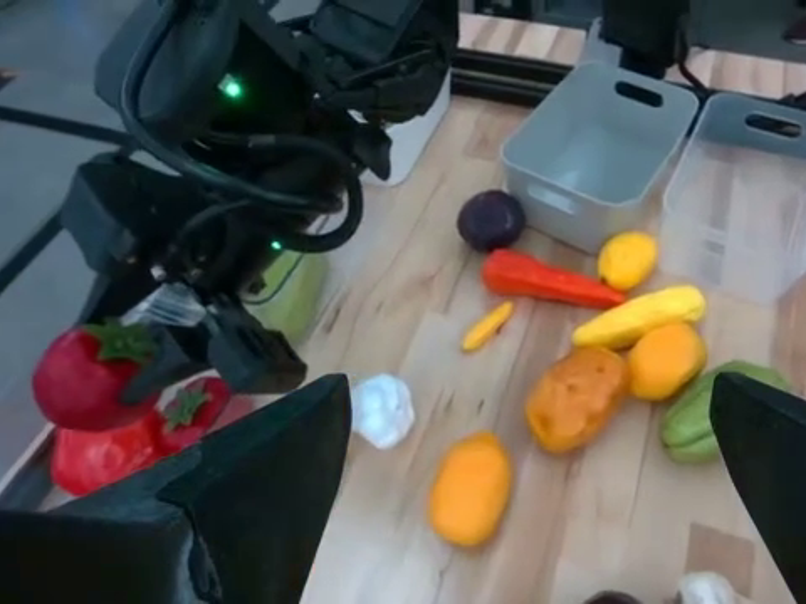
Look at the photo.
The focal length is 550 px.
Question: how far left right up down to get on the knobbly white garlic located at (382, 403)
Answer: 3.5 in to the left and 6.2 in down, roughly.

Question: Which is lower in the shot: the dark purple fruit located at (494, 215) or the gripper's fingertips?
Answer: The gripper's fingertips are lower in the shot.

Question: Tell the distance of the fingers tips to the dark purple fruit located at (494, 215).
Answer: The dark purple fruit located at (494, 215) is 16.7 in away.

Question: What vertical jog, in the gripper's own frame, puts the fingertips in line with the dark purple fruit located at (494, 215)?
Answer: The up/down offset of the dark purple fruit located at (494, 215) from the tool axis, in the gripper's own frame, is 1.5 in down.

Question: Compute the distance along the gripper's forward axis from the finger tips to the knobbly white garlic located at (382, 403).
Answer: 10.7 in more.

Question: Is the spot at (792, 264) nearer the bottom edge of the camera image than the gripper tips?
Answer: No.

